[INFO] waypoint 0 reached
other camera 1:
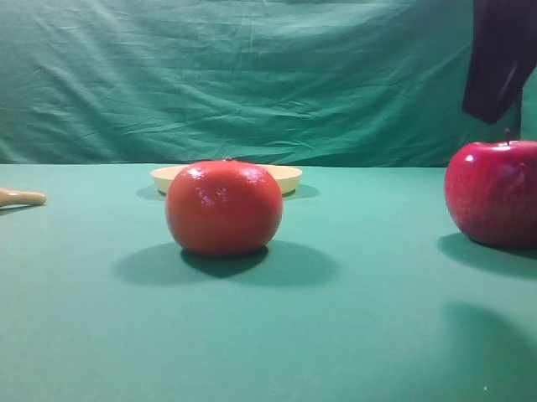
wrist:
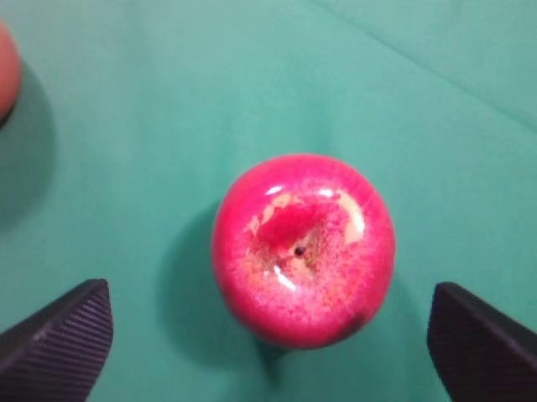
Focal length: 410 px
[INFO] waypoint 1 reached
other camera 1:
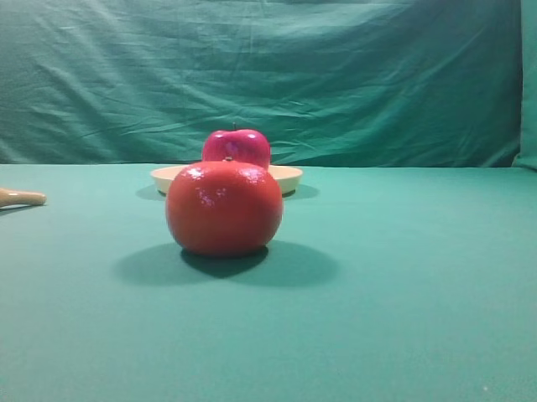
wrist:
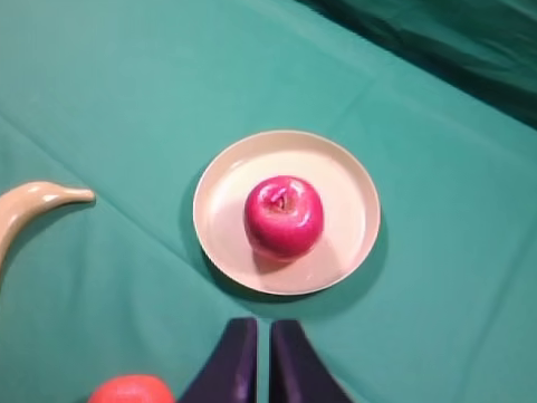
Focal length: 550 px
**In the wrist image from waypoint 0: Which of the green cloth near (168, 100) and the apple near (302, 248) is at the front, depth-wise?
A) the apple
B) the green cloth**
A

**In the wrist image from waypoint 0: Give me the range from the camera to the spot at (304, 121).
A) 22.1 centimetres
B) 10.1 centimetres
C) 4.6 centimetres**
A

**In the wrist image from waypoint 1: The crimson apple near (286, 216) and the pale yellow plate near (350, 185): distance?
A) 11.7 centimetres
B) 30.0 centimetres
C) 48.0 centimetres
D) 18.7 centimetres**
A

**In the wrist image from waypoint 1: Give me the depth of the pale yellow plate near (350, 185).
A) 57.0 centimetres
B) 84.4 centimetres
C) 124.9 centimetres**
A

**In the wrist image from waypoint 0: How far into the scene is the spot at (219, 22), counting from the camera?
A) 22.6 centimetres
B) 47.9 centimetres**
A

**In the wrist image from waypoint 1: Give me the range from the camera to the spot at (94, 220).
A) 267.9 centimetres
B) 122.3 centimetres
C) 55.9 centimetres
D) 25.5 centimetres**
C

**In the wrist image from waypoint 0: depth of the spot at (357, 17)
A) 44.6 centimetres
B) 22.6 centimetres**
B

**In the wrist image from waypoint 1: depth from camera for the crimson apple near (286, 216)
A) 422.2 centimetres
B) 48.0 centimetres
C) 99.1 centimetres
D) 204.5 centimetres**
B

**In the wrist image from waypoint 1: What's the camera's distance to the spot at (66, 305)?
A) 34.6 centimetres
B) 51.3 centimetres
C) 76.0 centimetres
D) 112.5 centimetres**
B

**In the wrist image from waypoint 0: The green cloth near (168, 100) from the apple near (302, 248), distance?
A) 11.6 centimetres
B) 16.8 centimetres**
A

